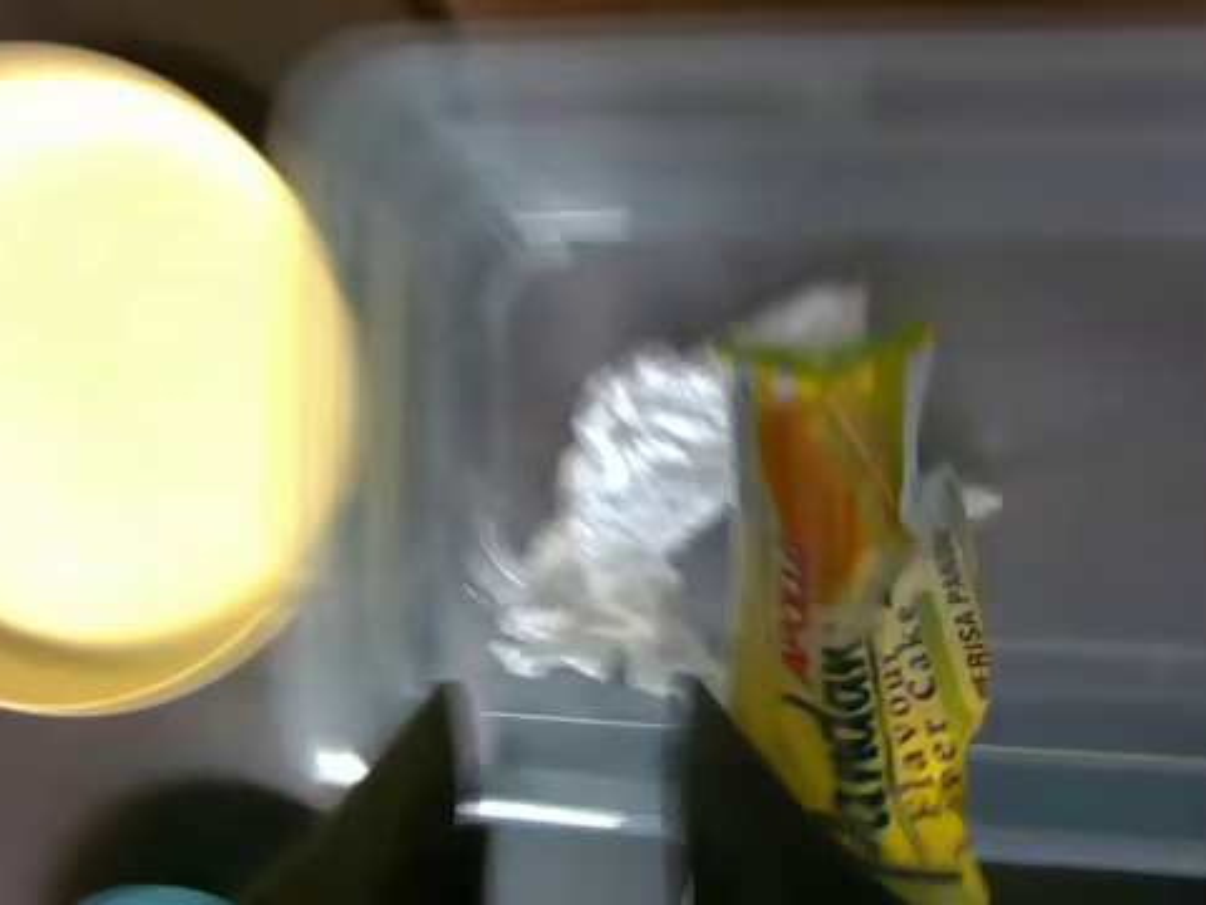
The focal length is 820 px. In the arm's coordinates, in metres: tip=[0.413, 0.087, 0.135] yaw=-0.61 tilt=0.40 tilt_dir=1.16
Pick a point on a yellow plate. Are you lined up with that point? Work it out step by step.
Yellow plate: pixel (61, 343)
Going straight down, the gripper lands at: (591, 574)
Offset right in the image ≈ -0.162 m
Offset up in the image ≈ 0.061 m
Image right, in the arm's axes = (cos(yaw), sin(yaw)) = (cos(-0.61), sin(-0.61)) = (0.820, -0.573)
Image up, in the arm's axes = (-sin(yaw), cos(yaw)) = (0.573, 0.820)
Move = offset right × image right + offset up × image up = -0.162 × (0.820, -0.573) + 0.061 × (0.573, 0.820) = (-0.098, 0.143) m
Goal = tip + move = (0.413, 0.087) + (-0.098, 0.143) = (0.315, 0.230) m
Distance to move = √((-0.098)² + 0.143²) = 0.173 m
Lined up (within 0.02 m)? 0.173 ≥ 0.02, so no
